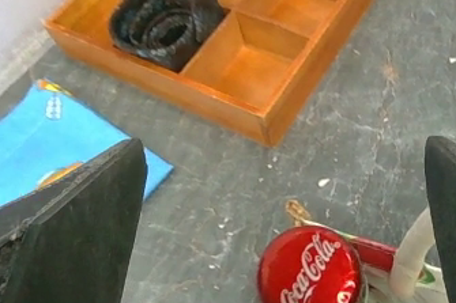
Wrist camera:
1. Looking down the gripper's axis, how far ahead of the tips is the blue printed cloth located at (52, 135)?
184 millimetres
2. How far do I need to slide sideways to line up with the blue printed cloth?
left by 209 millimetres
3. Is the tool tip left of the cola bottle?
yes
